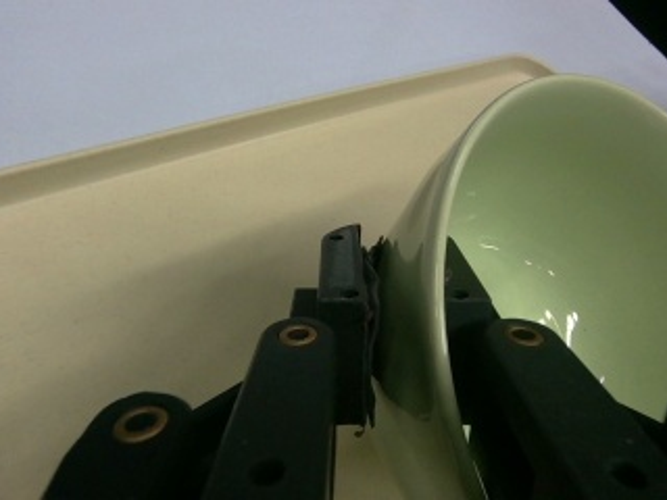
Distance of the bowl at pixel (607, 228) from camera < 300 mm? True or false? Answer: true
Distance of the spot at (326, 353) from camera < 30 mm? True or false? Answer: false
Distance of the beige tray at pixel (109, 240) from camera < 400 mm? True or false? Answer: true
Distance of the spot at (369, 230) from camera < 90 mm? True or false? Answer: false
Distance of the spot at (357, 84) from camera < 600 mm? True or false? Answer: true
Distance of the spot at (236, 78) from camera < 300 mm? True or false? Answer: true
